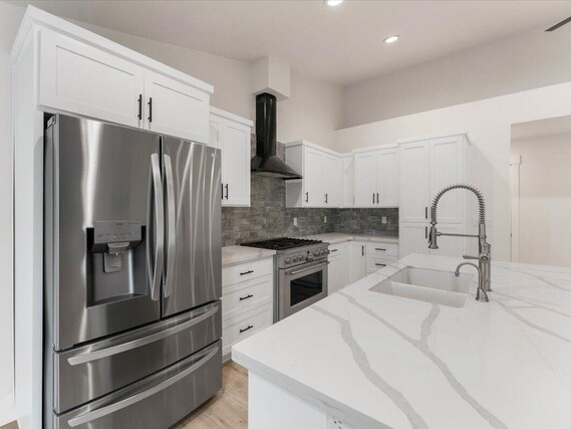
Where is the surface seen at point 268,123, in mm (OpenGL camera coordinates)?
(-218, 1177, -3551)

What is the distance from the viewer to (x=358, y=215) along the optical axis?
4.90 meters

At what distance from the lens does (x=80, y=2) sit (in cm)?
204

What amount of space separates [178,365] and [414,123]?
4.35 metres

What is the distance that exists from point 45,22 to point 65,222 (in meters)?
1.01

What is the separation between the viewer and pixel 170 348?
1.68 m

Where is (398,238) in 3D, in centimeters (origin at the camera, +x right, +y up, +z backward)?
(164, -35, -396)

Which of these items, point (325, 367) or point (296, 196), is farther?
point (296, 196)

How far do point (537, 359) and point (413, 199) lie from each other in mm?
3227

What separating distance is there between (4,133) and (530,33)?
541 cm

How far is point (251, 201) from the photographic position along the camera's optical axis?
11.6 ft

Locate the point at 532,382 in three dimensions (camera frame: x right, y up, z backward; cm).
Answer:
(59, -40, -65)

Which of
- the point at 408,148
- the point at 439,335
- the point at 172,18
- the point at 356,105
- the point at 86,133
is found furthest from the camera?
the point at 356,105

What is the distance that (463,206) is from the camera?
3.38 metres

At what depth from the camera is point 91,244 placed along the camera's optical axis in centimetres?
138

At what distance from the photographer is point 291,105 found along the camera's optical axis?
4.23 metres

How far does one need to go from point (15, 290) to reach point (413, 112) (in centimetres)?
502

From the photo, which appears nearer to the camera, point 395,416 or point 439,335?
point 395,416

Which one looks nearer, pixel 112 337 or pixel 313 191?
pixel 112 337

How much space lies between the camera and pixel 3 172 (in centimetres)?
185

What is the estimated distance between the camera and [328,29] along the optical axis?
9.94ft

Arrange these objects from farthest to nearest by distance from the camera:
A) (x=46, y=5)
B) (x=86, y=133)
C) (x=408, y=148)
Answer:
(x=408, y=148) → (x=46, y=5) → (x=86, y=133)

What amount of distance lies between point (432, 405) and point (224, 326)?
80.6 inches
